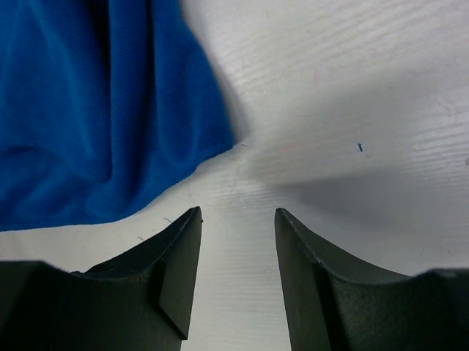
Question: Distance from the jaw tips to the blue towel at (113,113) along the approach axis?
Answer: 5.5cm.

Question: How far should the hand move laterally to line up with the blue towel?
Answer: Left 7.3cm.

